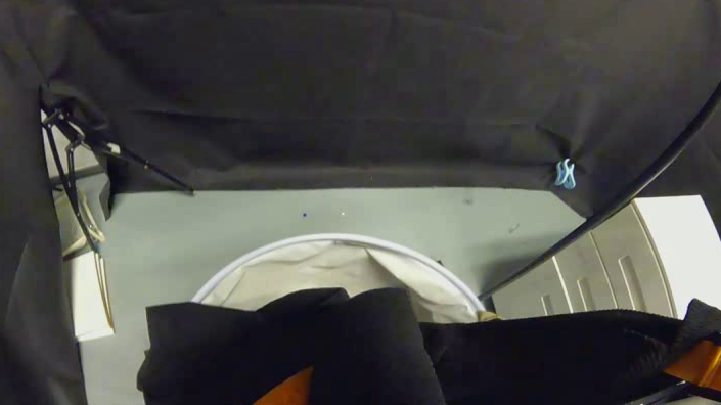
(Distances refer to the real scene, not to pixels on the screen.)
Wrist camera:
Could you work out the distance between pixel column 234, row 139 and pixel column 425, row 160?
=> 51.3cm
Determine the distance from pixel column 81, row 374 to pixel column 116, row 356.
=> 13.1cm
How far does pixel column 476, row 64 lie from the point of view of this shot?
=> 63.1cm
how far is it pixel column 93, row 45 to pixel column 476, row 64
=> 80.2cm
